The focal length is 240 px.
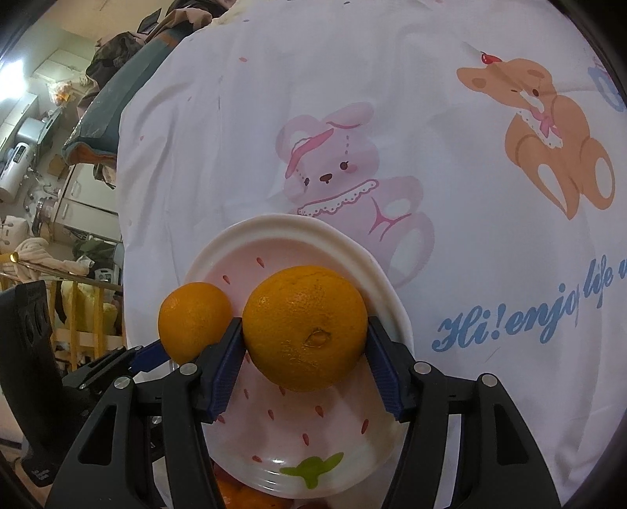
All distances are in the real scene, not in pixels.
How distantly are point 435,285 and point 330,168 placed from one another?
0.332 ft

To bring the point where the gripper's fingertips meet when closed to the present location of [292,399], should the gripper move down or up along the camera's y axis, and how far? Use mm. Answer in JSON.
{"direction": "down", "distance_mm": 59}

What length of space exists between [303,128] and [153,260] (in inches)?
8.67

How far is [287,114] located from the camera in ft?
0.641

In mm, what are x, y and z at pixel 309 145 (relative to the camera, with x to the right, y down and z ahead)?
(4, -89, 172)

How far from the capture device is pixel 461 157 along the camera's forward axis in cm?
10.6

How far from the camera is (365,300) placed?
12.1cm

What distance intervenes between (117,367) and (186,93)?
447 millimetres

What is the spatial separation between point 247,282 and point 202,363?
105mm

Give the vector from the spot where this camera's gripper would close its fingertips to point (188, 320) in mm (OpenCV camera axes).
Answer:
(-73, 1, 6)

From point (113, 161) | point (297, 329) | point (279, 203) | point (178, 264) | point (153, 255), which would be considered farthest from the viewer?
point (113, 161)

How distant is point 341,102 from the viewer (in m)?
0.162

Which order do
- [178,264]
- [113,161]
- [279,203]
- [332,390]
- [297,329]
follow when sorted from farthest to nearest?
[113,161]
[178,264]
[279,203]
[332,390]
[297,329]

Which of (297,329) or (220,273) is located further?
(220,273)

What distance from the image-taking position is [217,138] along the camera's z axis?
0.766 ft

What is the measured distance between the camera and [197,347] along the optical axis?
133 millimetres

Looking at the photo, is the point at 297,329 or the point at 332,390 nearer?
the point at 297,329

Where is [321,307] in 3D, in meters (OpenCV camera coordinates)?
(0.007, 0.019, 0.098)

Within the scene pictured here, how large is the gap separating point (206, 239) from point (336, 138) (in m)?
0.142

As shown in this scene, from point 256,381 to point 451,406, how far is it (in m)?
0.141

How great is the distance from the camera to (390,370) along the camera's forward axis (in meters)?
0.077

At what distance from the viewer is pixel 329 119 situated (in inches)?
6.51

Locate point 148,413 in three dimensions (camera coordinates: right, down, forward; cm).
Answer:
(-5.6, 5.4, 6.0)

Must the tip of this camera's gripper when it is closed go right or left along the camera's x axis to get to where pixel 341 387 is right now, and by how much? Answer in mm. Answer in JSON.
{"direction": "right", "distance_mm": 21}

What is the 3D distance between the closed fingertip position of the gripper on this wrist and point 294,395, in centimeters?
5.9

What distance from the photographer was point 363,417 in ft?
0.372

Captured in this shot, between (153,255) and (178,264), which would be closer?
(178,264)
